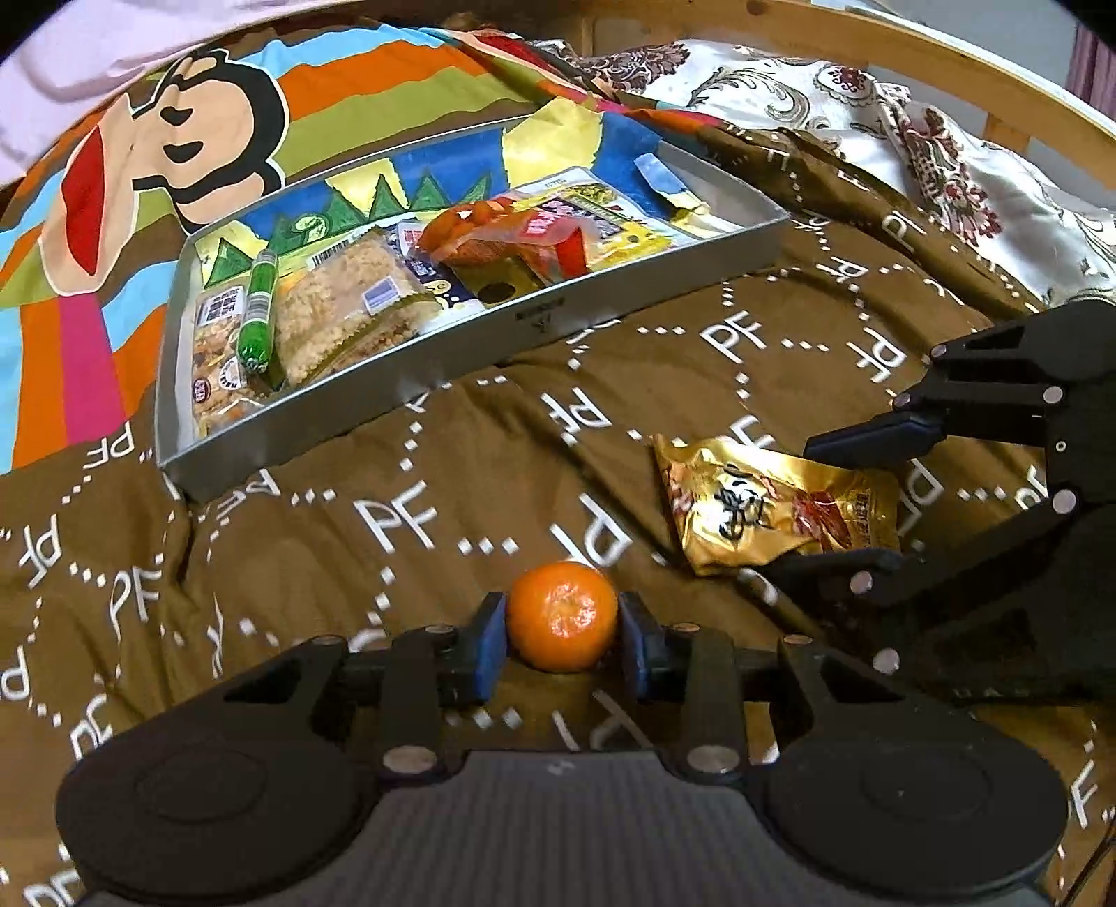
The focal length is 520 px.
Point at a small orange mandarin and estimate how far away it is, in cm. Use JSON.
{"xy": [561, 617], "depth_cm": 14.3}
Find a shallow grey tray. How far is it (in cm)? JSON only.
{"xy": [529, 327], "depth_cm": 22.6}
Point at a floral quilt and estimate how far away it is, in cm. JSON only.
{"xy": [907, 118], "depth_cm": 26.3}
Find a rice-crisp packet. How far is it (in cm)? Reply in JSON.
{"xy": [348, 307], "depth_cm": 21.6}
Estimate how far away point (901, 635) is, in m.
0.106
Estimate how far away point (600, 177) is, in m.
0.353
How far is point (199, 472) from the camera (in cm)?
18.6
